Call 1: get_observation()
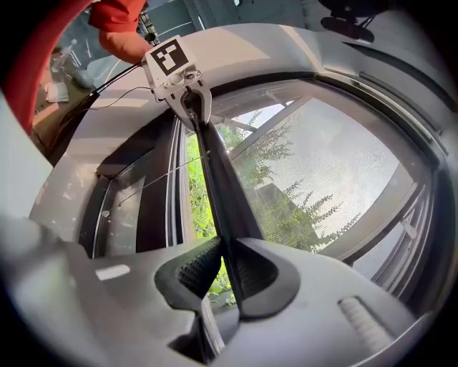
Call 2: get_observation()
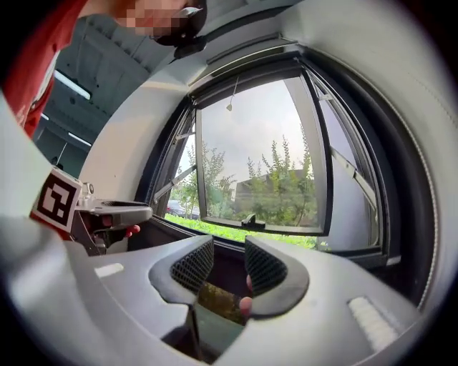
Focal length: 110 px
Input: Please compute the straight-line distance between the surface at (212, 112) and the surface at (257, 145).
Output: 37.9 cm
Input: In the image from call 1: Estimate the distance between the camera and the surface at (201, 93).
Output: 19.4 cm
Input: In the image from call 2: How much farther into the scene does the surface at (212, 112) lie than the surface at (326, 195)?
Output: 27.7 cm
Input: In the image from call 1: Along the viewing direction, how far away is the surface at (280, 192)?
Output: 42.1 cm
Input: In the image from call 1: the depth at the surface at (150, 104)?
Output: 31.8 cm
